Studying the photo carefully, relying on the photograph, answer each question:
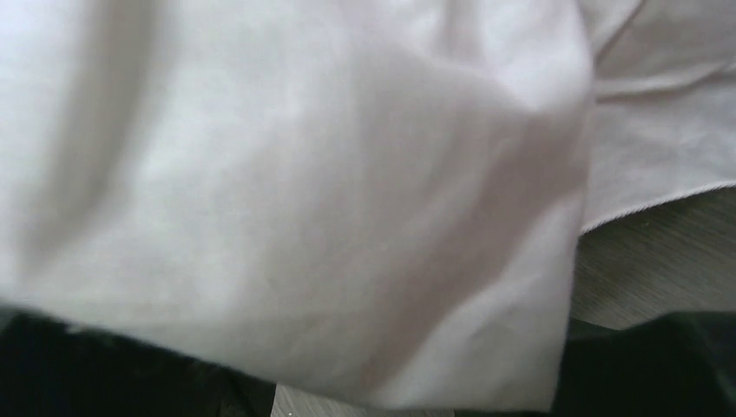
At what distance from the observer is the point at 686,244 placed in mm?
188

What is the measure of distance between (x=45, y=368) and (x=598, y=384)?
63mm

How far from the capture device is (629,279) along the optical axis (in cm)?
18.8

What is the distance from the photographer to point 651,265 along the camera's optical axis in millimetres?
189

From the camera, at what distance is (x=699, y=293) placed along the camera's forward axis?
17.5 centimetres

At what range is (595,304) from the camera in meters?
0.187

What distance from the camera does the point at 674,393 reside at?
36mm

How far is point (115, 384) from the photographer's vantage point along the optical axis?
48mm

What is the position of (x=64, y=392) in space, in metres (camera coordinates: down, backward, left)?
(0.020, -0.041, 0.033)

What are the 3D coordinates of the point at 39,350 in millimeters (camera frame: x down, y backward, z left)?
(14, -38, 33)

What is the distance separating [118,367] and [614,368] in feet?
0.204

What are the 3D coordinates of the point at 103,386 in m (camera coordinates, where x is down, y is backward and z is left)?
(0.022, -0.046, 0.033)

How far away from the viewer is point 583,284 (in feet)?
0.635

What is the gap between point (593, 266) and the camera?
19.8 cm
